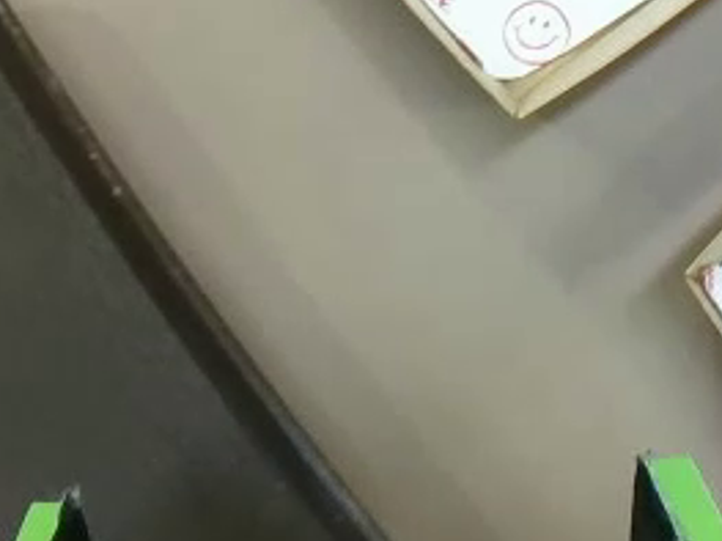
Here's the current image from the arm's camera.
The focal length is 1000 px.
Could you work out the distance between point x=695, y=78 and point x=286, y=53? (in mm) 111 millimetres
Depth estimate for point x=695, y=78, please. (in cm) 25.2 centimetres
